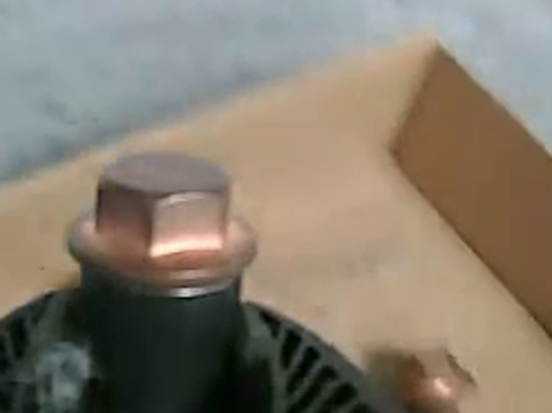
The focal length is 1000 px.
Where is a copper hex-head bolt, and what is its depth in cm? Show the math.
Location: (159, 228)
Opposite edges: (96, 197), (253, 249)
Size in the image = √((253 − 96)² + (249 − 197)²) = 165 px
Real size ≈ 1.8 cm
Depth = focal length × real size ÷ size in the image = 1000 × 1.8 ÷ 165 = 10.9 cm
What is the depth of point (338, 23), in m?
0.366
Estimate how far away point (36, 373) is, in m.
0.101
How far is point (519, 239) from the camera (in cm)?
28.8
